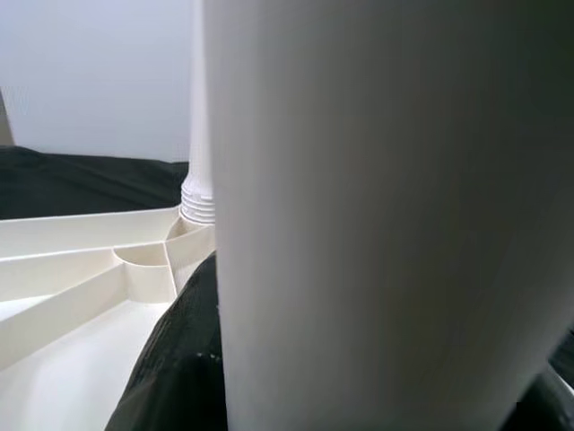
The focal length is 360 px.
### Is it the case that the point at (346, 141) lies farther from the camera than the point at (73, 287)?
Nope

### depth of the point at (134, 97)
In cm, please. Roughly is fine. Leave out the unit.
44

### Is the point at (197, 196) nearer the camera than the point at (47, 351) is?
Nope

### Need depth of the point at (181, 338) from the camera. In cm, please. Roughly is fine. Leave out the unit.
7

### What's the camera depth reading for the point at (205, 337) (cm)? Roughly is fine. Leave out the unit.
7

